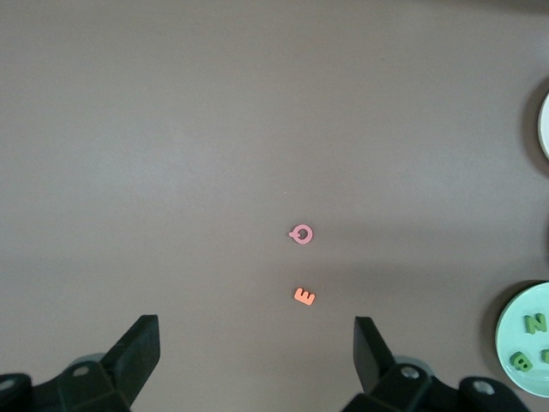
The distance between the lens and pixel 434,38 is 55.6 centimeters.
Pixel 66,37 has a depth from the camera of 54.8 centimeters.
The real-world distance between pixel 494,113 and pixel 474,219 is approximately 18.3 centimeters.
Looking at pixel 494,113 and pixel 152,361, what sits nearer the lens is pixel 152,361.
